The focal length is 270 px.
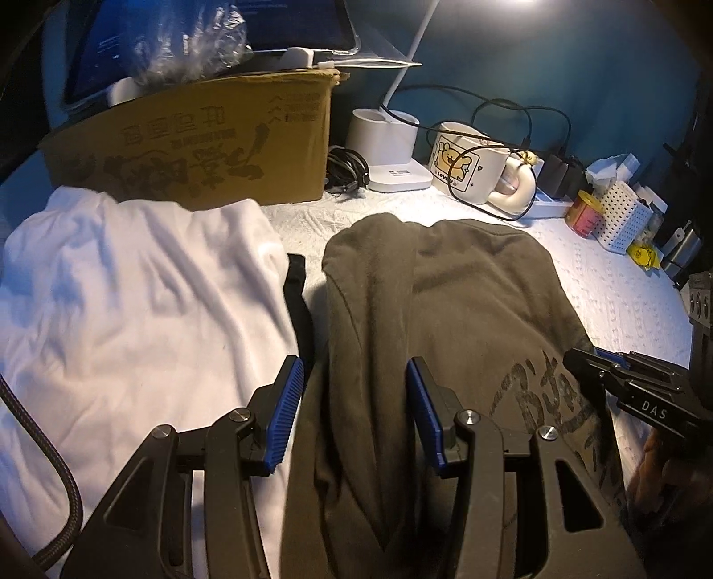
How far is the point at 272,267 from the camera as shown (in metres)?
0.15

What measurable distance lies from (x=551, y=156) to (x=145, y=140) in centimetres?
48.6

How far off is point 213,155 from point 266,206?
0.231 feet

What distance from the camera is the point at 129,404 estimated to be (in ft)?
0.30

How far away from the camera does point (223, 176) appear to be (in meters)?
0.19

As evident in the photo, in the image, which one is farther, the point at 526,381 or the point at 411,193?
the point at 411,193

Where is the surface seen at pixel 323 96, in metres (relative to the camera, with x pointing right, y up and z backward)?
(-0.023, 0.150, -0.167)

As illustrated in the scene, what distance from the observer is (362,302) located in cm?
13.5

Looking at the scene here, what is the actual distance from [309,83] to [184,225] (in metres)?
0.13

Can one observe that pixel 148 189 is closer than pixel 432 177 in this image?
Yes

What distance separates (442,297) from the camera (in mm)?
178

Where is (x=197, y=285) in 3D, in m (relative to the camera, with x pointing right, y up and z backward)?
(-0.093, 0.006, -0.143)

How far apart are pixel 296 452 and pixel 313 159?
21.8cm

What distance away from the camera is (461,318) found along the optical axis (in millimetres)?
168

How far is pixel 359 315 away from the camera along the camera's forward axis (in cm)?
13.1

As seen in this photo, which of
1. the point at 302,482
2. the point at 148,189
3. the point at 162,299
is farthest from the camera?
the point at 148,189

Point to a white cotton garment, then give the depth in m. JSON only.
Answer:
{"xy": [133, 290], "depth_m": 0.124}

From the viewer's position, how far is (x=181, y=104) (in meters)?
0.13
